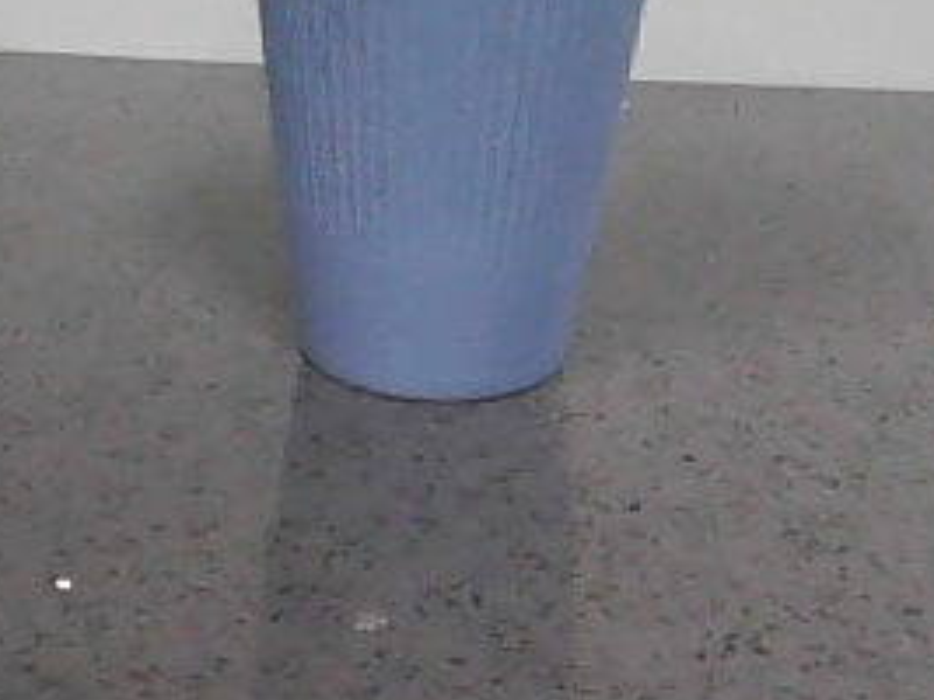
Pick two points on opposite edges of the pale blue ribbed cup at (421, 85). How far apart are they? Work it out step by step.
Actual size ≈ 6.5 cm
Endpoints: (271, 85), (624, 85)
Size in pixels = 624 - 271 = 353 px
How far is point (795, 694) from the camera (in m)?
0.259
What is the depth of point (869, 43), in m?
0.564
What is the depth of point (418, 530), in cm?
29.5
